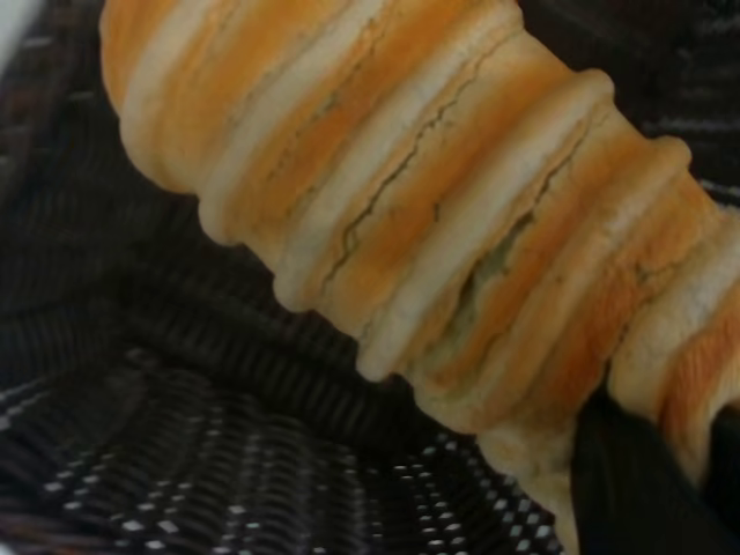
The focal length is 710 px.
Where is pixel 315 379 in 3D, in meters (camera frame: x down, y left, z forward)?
(0.038, 0.026, 0.289)

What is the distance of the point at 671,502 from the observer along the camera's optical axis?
93 millimetres

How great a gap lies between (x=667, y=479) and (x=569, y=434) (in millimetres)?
26

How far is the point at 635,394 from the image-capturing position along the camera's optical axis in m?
0.111

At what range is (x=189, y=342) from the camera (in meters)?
0.283

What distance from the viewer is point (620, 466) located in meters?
0.101

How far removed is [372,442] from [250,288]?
0.266 ft

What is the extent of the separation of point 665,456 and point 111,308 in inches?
8.97

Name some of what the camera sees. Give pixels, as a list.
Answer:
- bread (428, 221)

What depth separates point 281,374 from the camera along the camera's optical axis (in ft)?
0.943

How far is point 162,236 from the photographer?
0.276 metres

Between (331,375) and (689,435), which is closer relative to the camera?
(689,435)

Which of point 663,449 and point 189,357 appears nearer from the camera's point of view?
point 663,449

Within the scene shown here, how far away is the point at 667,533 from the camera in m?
0.086

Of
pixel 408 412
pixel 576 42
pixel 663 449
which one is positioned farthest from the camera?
pixel 408 412

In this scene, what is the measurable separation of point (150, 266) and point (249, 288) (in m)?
0.039

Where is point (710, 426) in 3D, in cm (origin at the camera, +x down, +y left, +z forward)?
(2.1, -4.9, 10.6)

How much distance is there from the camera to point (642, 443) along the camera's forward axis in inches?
4.19
